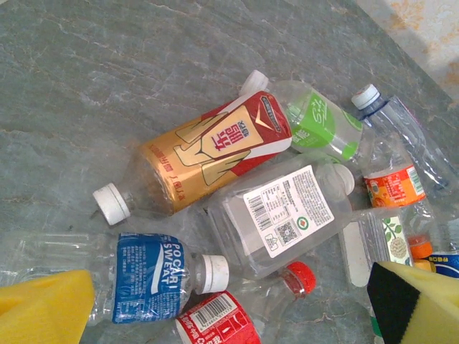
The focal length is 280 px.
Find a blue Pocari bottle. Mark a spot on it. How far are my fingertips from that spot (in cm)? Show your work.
Where the fingertips would meet: pixel (229, 276), depth ≈ 9.4 cm
Blue Pocari bottle: pixel (145, 274), depth ≈ 19.5 cm
Ahead = object depth − fingertip depth = 19.5 − 9.4 = 10.1 cm
Right of the fingertips ≈ -5.7 cm
Down from the fingertips ≈ 3.6 cm
Total distance = √(ahead² + right² + down²) = √(10.1² + (-5.7)² + 3.6²) = 12.1 cm
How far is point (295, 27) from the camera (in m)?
0.398
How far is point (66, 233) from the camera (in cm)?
23.4
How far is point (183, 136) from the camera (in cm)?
22.9
